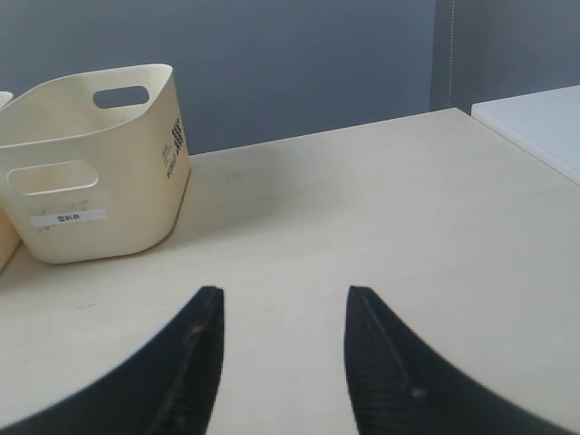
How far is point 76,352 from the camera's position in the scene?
36.9 centimetres

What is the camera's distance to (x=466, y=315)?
35.1 centimetres

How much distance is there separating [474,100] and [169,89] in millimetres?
706

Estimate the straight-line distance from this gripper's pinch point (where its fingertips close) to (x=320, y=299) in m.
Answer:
0.272

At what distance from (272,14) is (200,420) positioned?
0.877 meters

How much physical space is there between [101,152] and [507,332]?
363 mm

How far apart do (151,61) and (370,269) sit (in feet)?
2.227

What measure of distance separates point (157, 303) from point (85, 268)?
0.361 feet

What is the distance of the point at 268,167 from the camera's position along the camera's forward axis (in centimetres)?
61.5

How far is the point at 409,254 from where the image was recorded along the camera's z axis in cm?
42.1

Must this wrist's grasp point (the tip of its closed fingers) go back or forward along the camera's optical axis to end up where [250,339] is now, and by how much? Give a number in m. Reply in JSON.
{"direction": "forward", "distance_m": 0.237}

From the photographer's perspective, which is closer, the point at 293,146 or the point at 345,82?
the point at 293,146

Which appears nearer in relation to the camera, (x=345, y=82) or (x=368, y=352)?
(x=368, y=352)

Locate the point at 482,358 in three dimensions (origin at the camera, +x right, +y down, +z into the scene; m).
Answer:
(0.136, 0.112, 0.317)

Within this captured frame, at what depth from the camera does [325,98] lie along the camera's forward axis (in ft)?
3.173

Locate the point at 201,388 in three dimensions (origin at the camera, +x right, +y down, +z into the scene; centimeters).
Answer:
(-1.8, 3.9, 9.3)

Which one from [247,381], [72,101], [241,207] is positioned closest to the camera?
[247,381]

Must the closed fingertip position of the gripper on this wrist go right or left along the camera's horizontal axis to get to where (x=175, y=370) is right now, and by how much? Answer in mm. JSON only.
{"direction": "left", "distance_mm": 19}

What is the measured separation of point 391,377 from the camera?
3.11 inches

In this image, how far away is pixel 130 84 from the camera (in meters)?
0.605

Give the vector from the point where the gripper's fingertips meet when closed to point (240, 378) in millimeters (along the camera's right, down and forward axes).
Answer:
(-35, 99, 207)

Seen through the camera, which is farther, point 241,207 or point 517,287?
point 241,207

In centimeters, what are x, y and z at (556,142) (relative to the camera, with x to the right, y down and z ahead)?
(32.8, -6.8, 55.2)

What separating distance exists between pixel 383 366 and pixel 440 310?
299 mm

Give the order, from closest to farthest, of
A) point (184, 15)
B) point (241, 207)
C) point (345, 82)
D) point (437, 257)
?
point (437, 257) → point (241, 207) → point (184, 15) → point (345, 82)

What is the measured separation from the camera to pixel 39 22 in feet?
2.727

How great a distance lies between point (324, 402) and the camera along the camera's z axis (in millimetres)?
302
